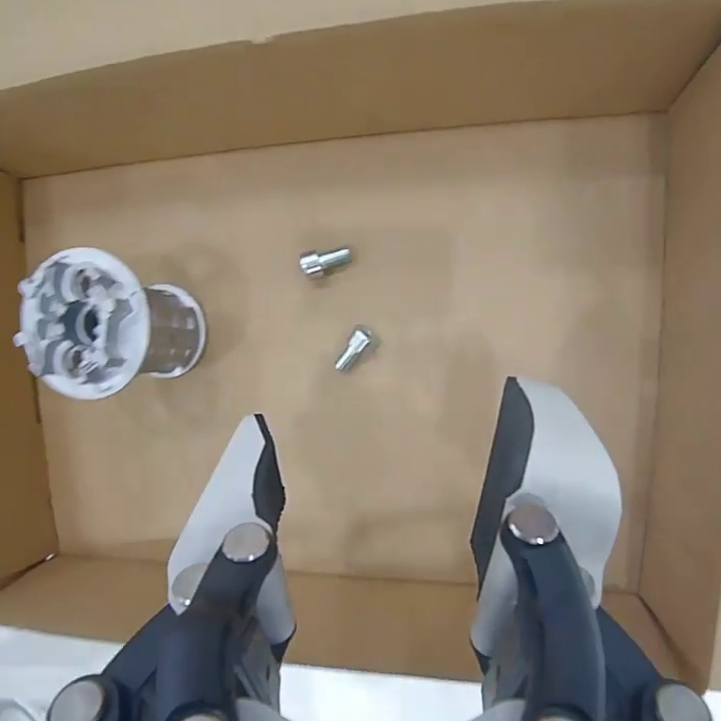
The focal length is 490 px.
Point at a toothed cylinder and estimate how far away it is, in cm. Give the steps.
Location: (106, 334)
Edge pixels: (72, 399), (134, 273)
Apparent size = √((134 - 72)² + (399 - 273)²) = 140 px
Real size ≈ 5.6 cm
Distance from the camera = focal length × real size / apparent size = 490 × 5.6 / 140 = 19.6 cm
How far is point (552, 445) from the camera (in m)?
0.097
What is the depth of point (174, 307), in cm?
20.9
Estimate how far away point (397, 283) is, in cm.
22.7
